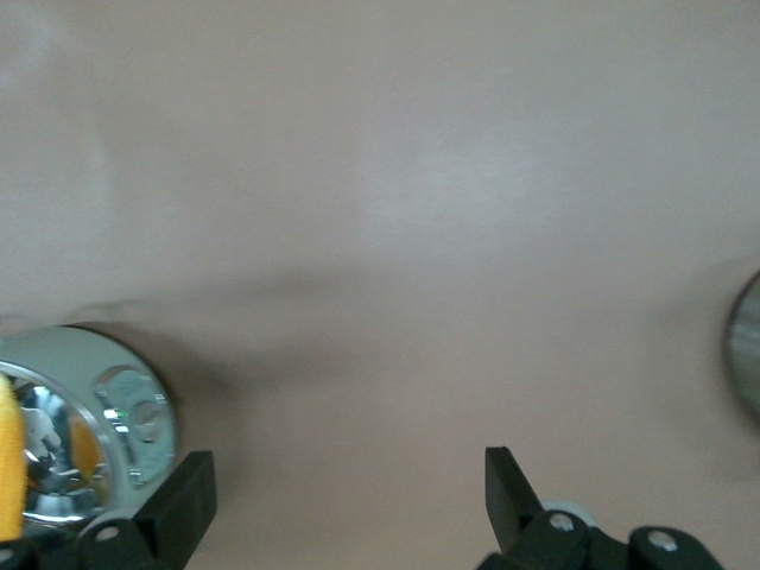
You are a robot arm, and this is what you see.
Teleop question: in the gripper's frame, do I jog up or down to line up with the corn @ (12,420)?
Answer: Move down.
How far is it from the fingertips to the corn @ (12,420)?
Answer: 0.409 meters away.
